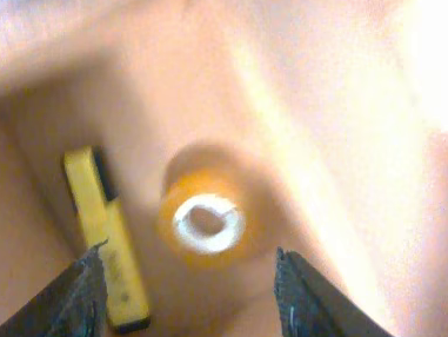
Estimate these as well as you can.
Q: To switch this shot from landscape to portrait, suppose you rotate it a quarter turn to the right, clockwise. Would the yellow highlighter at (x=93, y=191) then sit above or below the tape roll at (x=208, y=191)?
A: above
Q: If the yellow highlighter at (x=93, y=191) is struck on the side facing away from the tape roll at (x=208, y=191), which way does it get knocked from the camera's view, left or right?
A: right
